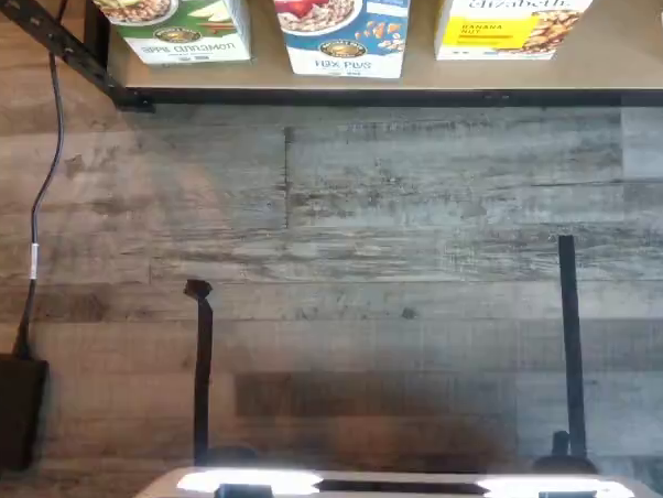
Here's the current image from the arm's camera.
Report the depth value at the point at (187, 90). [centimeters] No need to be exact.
81 cm.
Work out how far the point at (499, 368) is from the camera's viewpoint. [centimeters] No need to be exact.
82 cm.
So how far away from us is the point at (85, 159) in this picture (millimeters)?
880 mm.
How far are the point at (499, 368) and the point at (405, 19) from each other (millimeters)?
431 mm.
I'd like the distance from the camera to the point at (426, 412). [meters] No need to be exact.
0.82 m.
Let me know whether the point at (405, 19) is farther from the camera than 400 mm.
Yes.
